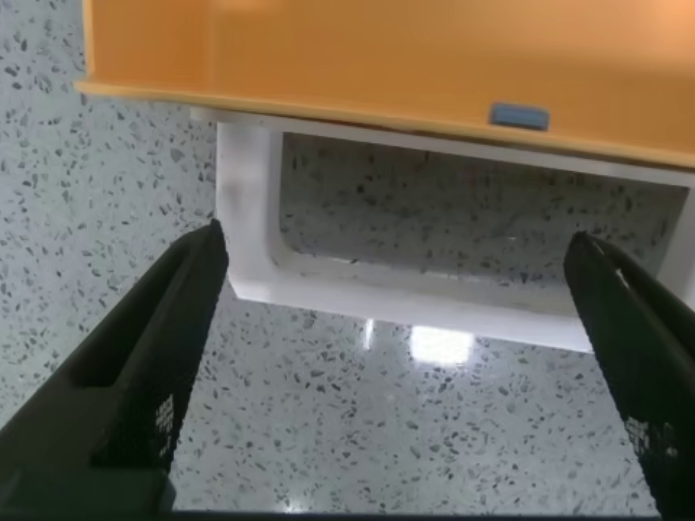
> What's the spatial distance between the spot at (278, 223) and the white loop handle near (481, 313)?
0.069 m
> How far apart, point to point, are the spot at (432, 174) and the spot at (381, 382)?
0.082 m
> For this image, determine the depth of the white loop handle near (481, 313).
0.134 m
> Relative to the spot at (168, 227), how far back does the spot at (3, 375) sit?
0.029 m
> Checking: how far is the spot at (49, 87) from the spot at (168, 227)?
0.061 m
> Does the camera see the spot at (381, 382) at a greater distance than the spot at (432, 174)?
yes
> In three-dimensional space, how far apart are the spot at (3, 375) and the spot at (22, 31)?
0.138 m
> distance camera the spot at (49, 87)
0.163 m
